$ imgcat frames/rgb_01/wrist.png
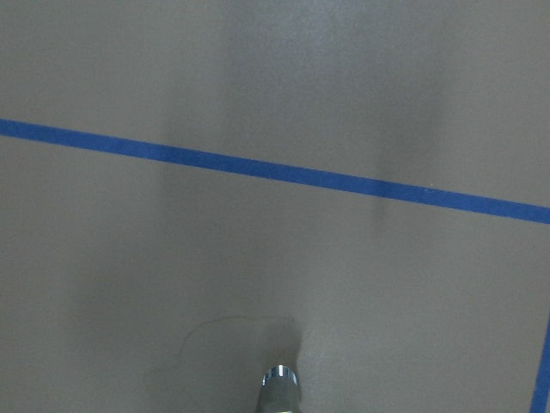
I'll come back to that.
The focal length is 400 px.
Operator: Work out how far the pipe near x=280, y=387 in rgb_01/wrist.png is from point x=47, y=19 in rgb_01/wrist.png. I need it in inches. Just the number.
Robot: 10.1
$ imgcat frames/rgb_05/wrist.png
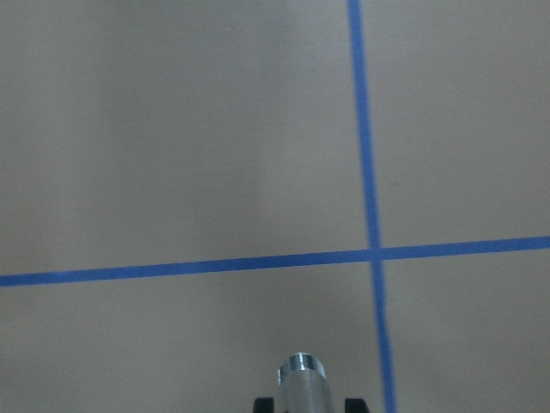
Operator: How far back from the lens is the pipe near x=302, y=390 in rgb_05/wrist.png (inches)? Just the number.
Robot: 6.4
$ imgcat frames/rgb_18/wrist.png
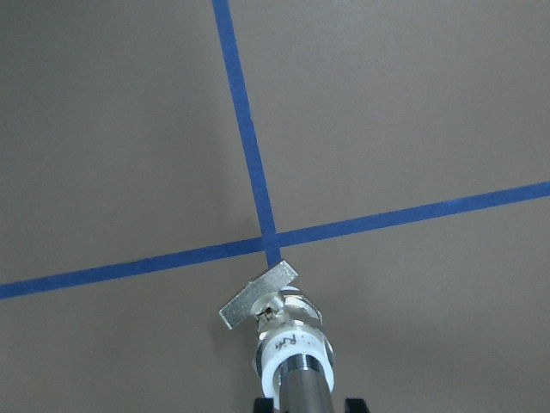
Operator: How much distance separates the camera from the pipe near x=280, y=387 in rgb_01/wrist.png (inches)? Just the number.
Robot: 8.9
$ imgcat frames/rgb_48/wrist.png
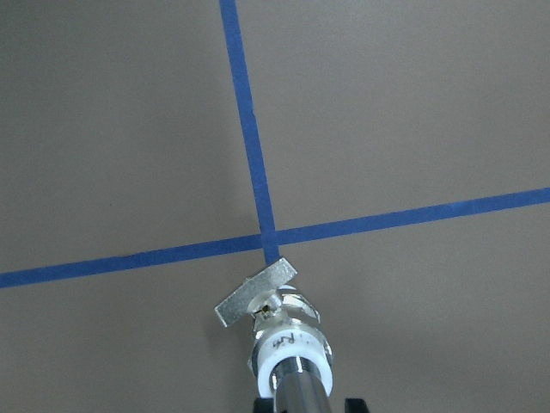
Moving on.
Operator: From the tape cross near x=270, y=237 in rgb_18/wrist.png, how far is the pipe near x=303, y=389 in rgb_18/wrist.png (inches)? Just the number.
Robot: 4.8
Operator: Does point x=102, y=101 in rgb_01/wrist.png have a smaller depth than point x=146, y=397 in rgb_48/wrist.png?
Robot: yes
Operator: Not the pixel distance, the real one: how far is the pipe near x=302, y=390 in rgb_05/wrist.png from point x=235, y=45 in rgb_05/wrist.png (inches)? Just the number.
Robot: 10.1
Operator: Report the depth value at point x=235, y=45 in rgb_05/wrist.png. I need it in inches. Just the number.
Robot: 12.3
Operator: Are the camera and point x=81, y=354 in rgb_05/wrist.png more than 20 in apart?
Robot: no
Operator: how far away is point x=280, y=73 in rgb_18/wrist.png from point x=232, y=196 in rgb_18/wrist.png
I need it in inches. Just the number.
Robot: 3.4
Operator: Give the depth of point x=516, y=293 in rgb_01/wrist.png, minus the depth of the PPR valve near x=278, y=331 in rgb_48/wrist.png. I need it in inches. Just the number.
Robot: 2.1
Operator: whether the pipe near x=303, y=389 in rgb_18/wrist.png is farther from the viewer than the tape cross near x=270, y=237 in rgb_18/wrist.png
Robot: no
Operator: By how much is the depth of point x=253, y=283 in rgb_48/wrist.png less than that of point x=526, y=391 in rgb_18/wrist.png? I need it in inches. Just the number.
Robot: 2.8
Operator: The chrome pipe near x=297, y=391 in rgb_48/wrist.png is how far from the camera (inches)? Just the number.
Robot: 6.3
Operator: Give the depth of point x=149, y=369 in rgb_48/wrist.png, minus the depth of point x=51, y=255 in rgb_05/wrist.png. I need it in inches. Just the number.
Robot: -2.4
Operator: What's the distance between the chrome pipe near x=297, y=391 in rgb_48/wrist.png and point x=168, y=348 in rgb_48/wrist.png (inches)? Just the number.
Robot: 5.6
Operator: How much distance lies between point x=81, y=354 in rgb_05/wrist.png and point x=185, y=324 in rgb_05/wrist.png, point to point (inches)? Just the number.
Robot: 3.8
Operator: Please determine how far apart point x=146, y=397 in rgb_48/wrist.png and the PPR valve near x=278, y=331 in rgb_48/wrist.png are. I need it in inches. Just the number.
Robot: 5.6
